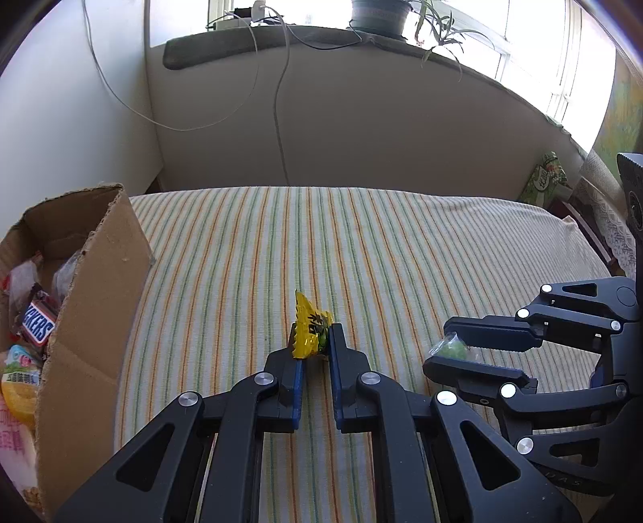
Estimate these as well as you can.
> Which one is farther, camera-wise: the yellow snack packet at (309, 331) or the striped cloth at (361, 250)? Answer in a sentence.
Of the yellow snack packet at (309, 331) and the striped cloth at (361, 250), the more distant from the viewpoint is the striped cloth.
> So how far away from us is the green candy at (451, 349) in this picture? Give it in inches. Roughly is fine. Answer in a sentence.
The depth of the green candy at (451, 349) is 4 in.
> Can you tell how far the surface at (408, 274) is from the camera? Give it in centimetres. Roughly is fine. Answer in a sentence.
From the viewpoint of this photo, the surface at (408, 274) is 16 cm away.
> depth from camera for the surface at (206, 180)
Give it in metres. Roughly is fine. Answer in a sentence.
From where the picture was taken, the surface at (206, 180) is about 0.54 m away.
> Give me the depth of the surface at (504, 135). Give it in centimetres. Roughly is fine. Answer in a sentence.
Looking through the camera, the surface at (504, 135) is about 49 cm away.
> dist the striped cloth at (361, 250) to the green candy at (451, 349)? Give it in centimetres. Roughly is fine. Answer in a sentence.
A string stretched from the striped cloth at (361, 250) to the green candy at (451, 349) would measure 9 cm.
